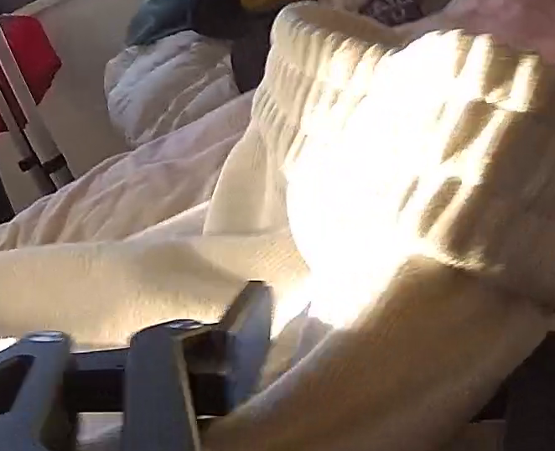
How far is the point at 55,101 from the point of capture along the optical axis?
1614 mm

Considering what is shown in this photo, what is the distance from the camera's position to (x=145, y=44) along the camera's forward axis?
117.5cm

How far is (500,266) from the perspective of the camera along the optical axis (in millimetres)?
89

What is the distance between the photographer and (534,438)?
0.069 meters

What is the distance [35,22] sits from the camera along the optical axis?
1.526m
